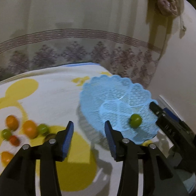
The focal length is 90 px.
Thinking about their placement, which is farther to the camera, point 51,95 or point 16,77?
point 16,77

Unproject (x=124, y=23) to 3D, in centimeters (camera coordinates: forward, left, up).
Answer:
(34.8, -14.6, 38.2)

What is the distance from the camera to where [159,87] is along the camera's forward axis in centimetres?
80.7

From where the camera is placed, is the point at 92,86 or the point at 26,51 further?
the point at 26,51

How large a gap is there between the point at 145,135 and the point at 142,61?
799 millimetres

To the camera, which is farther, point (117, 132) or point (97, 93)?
point (97, 93)

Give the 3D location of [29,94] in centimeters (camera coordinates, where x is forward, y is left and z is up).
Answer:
(24.4, 22.4, 1.2)

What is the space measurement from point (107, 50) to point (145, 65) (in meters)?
0.513

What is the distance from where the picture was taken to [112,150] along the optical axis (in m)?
0.073

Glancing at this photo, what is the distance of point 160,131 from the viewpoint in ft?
0.727

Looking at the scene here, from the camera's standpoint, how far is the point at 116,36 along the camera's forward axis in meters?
0.410

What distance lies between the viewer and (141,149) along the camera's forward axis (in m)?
0.065

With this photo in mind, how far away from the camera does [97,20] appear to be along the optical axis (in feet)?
1.184

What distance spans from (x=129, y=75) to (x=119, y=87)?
0.371 meters

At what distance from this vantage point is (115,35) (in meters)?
0.409

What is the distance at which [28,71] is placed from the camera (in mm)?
308

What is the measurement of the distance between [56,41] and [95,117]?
39.7 centimetres

